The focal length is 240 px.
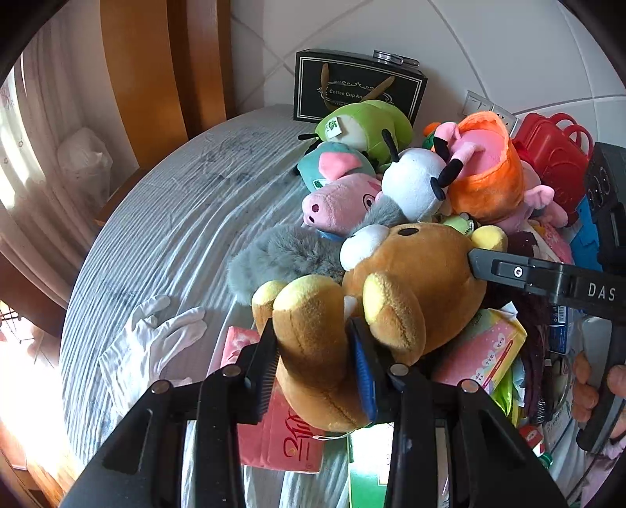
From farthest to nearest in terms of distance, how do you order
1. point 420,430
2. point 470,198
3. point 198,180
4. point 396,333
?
point 198,180 > point 470,198 > point 396,333 > point 420,430

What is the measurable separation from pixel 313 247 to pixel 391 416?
0.488 feet

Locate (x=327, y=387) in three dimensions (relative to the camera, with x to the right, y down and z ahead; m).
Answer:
(0.007, 0.055, 0.097)

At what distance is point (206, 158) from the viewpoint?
0.399 m

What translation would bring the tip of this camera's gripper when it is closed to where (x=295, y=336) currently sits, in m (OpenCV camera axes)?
(-0.006, -0.006, -0.036)

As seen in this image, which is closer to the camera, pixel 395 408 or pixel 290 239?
pixel 395 408

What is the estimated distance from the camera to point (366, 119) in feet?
1.002

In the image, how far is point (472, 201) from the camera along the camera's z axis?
0.183 metres

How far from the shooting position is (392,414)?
62 millimetres

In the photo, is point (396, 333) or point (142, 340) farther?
point (142, 340)

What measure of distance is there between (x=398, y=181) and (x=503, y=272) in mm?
124

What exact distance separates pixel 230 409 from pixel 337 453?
181 mm

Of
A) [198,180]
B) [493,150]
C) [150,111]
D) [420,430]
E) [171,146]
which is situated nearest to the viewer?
[420,430]

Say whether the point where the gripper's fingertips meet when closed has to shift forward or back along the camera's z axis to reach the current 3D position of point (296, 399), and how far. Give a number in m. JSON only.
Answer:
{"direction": "back", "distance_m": 0.028}

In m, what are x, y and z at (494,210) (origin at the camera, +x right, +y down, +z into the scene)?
(0.178, -0.053, 0.180)

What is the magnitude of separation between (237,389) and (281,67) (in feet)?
2.270

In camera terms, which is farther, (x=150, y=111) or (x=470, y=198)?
(x=150, y=111)

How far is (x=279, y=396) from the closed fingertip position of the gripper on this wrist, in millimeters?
73

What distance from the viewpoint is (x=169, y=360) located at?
20.2 centimetres

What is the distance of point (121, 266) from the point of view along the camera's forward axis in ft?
0.863

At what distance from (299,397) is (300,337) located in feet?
0.112

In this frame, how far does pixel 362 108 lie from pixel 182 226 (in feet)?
1.064

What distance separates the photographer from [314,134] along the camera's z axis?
0.352 meters

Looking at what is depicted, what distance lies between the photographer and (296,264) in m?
0.192

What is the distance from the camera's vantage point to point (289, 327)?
0.096 meters

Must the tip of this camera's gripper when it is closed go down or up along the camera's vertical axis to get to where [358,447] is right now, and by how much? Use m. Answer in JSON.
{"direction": "down", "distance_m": 0.098}

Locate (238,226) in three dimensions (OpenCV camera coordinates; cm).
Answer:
(-9.8, -5.1, 30.7)
